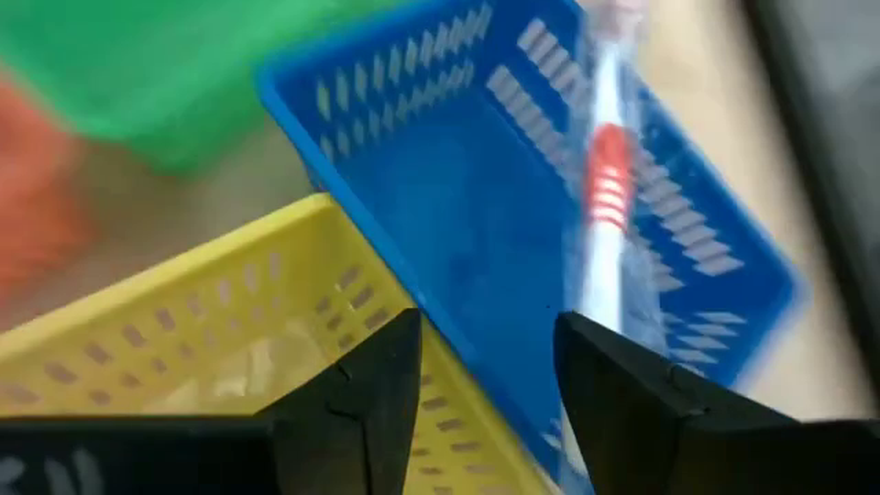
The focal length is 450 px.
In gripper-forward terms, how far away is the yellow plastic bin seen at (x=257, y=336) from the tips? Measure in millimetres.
The yellow plastic bin seen at (x=257, y=336) is 33 millimetres ahead.
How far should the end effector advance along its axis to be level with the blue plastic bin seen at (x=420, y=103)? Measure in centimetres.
9.9 centimetres or so.
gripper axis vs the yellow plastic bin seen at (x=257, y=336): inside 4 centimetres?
No
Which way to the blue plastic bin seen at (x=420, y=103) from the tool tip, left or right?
Left, I think.
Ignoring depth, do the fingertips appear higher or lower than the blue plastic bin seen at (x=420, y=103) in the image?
The fingertips are lower in the image.
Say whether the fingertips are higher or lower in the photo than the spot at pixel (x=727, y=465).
The fingertips are higher in the photo.
